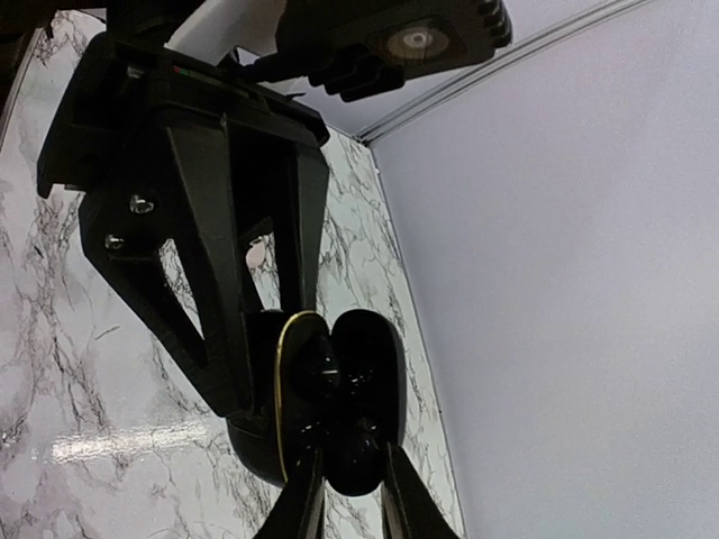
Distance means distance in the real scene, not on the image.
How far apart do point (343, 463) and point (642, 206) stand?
2.336ft

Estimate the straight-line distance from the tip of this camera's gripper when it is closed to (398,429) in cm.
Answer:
1.7

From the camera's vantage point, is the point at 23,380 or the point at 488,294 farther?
the point at 488,294

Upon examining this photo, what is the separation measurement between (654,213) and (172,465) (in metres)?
0.786

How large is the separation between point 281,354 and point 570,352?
0.665 m

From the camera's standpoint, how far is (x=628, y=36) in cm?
55.5

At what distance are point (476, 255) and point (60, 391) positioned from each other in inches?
27.64

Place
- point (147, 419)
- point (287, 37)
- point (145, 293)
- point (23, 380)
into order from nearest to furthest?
1. point (287, 37)
2. point (145, 293)
3. point (23, 380)
4. point (147, 419)

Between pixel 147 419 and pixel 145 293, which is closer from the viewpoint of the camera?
pixel 145 293

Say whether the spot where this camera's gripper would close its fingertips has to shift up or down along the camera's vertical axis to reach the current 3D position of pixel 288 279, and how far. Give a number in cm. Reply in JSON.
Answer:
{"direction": "up", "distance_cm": 4.8}

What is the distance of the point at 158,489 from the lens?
0.909 feet

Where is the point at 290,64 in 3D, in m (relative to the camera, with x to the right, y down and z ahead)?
(-0.016, -0.056, 0.096)

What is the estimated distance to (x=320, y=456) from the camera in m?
0.086

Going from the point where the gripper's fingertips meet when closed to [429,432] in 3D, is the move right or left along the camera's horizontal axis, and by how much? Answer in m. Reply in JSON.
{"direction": "right", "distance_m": 0.145}

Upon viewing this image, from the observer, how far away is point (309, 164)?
0.425ft

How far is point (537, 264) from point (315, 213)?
643mm

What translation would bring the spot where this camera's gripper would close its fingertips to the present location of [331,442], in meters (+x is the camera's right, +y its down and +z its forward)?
(-0.006, -0.007, -0.003)

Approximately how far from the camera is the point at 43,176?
3.64 inches

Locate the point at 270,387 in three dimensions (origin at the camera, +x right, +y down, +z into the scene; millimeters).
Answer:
(-21, 31, 95)

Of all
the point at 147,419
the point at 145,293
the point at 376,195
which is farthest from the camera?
the point at 376,195

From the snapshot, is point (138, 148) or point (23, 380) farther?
point (23, 380)

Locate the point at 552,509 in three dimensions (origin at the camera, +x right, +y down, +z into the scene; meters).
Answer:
(0.385, 0.461, 0.568)

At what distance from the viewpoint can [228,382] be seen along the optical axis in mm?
94

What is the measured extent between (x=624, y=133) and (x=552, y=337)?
0.410 metres

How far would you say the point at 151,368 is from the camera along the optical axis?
0.320m

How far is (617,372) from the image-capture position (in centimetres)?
54.6

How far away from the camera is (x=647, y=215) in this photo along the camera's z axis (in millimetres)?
539
